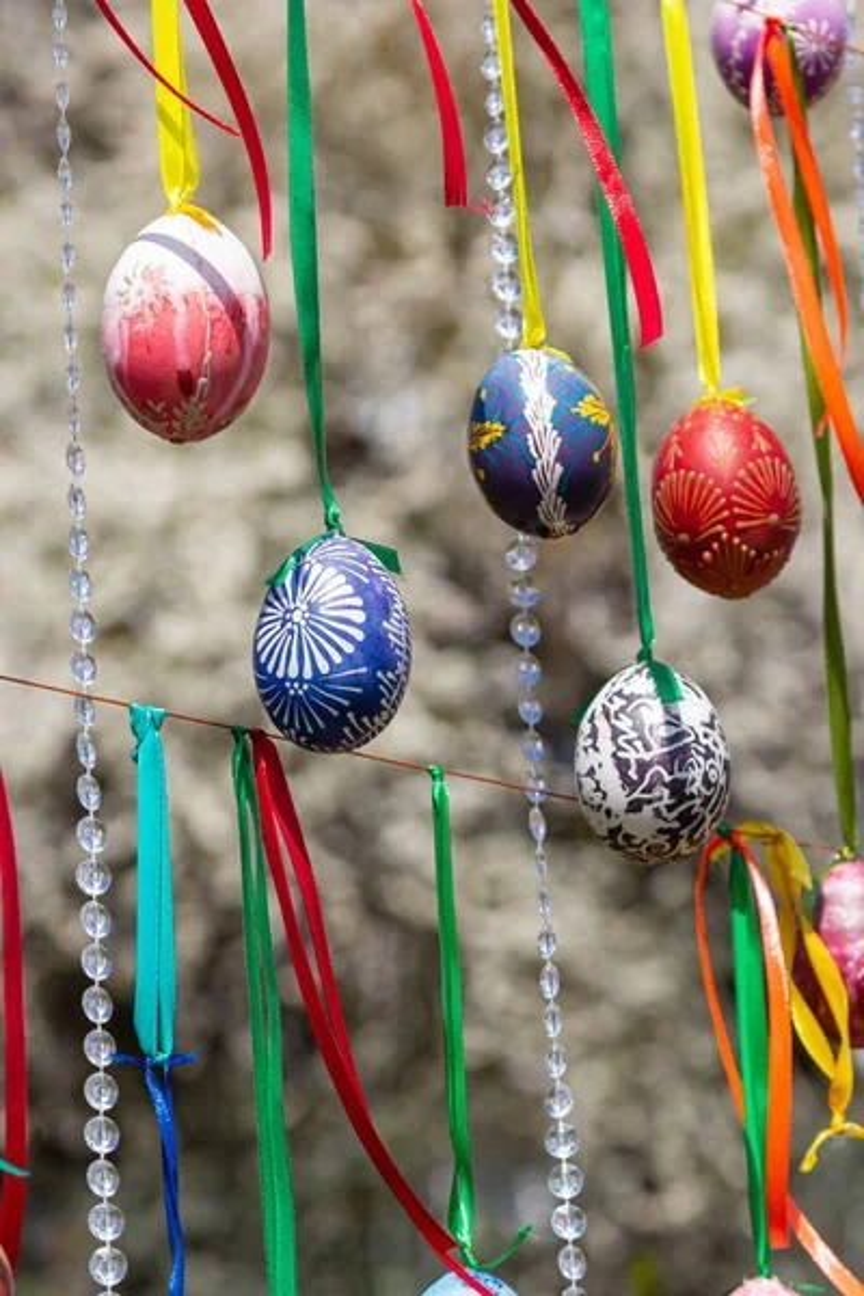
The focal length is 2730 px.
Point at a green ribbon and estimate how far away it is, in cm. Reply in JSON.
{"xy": [832, 592], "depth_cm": 82.2}
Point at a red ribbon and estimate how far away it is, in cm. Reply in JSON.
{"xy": [329, 992], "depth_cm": 71.9}
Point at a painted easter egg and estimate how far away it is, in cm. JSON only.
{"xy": [184, 329], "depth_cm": 67.5}
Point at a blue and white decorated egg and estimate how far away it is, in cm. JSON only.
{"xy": [333, 649], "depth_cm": 67.5}
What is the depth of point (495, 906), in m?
1.108
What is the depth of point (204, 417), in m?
0.685
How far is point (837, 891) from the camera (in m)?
0.819
